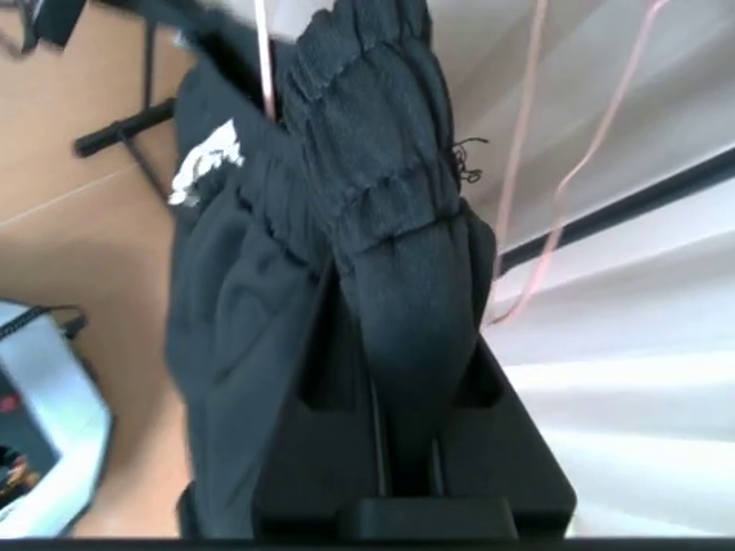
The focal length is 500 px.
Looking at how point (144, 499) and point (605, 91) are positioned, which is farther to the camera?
point (144, 499)

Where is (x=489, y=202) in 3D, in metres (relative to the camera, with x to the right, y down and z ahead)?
(0.214, -0.128, 0.884)

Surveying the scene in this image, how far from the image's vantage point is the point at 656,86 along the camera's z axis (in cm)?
53.6

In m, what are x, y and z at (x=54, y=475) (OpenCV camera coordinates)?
(-0.561, 0.358, 0.836)

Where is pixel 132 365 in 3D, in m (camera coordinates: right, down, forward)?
(-0.576, 0.220, 1.163)

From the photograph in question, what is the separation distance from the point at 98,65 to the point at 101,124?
185mm

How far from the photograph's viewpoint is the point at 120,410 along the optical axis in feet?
3.707

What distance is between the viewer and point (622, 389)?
843 millimetres

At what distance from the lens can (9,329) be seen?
2.786 feet

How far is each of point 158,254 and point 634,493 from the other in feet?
3.912

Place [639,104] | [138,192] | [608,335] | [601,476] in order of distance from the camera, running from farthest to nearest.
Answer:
[138,192]
[601,476]
[608,335]
[639,104]

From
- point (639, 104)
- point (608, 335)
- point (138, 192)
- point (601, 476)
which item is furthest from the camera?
point (138, 192)

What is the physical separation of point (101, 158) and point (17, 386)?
65.3 cm

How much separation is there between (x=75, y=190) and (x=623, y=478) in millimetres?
1397

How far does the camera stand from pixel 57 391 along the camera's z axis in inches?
34.25

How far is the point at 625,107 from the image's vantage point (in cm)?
57.8

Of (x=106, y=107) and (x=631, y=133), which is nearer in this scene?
(x=631, y=133)

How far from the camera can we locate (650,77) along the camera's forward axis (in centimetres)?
53.7

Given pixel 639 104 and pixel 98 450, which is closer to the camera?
pixel 639 104

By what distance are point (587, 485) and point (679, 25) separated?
934 mm

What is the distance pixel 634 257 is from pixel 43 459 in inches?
40.72

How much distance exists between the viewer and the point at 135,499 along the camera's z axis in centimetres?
110.6

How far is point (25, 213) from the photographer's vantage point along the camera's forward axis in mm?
1136
